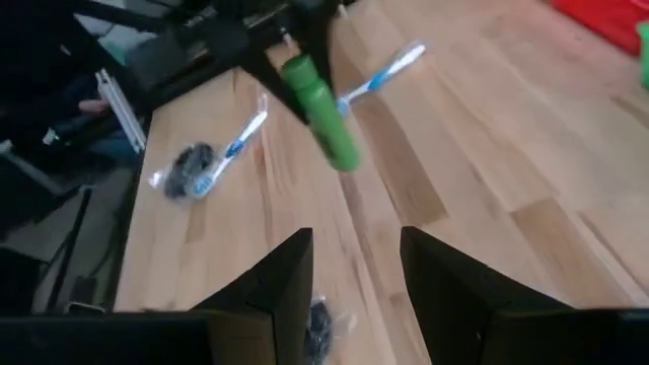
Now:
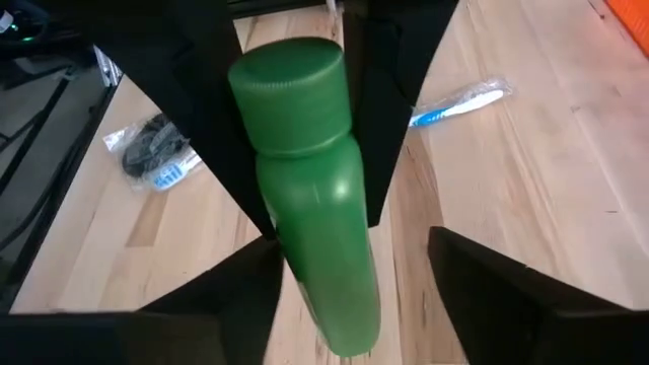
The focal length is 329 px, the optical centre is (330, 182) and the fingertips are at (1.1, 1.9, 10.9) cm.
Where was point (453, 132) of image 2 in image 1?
[399, 85]
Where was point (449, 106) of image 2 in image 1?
[390, 66]
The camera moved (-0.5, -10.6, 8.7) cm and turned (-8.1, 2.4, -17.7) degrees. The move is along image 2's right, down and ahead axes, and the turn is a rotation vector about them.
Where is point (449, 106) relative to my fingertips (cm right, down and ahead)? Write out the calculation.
Same point in image 1: (390, 66)
Lens distortion: small
Corrected for the turn = (390, 66) rotated by (8.1, -2.4, 17.7) degrees = (420, 36)
Shift in y = 36 - 106 = -70 px
Pixels from centre = 36 - 182 = -146 px
Depth = (focal length * move down - pixels from centre * move ahead) / shift = (329 * (-10.6) - (-146) * 8.7) / (-70) = (-3487.4 - (-1270.2)) / (-70) = -2217.2 / (-70) = 31.7 cm
Right of the camera = (x - centre x) * depth / focal length = (449 - 330) * 31.7 / 329 = 11.5 cm
Down from the camera = (y - centre y) * depth / focal length = (106 - 182) * 31.7 / 329 = -7.3 cm
From the fingertips = (right, down, depth) - fingertips = (11.5, -7.3, 31.7) - (1.1, 1.9, 10.9) = (10.4, -9.2, 20.8) cm
Between the fingers? no
